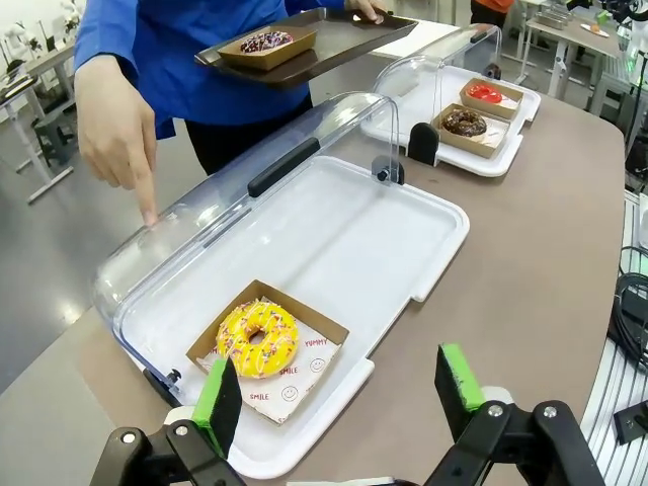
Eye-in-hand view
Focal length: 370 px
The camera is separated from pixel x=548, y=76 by 3107 mm.
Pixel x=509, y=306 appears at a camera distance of 437 mm.
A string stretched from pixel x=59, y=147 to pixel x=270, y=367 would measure 3349 mm.
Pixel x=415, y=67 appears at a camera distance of 551 mm.
